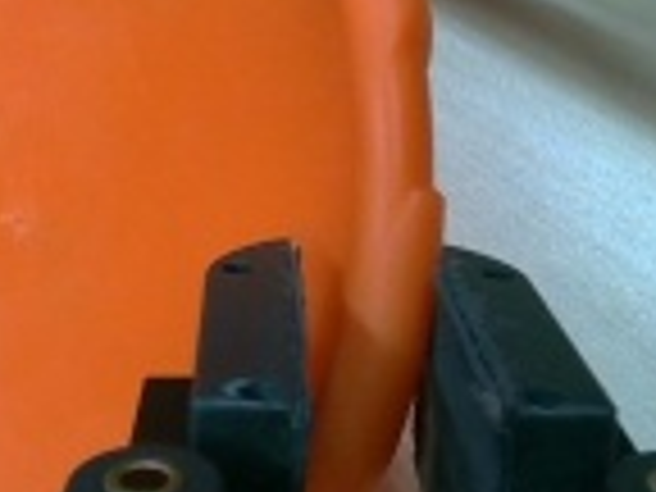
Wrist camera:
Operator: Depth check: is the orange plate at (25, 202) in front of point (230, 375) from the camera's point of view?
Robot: No
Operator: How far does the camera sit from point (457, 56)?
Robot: 0.165 meters
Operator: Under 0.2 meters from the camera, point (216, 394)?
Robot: Yes
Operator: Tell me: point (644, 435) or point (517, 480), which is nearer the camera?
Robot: Point (517, 480)
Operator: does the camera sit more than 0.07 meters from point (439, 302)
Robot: Yes
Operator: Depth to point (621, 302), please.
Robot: 0.140 meters
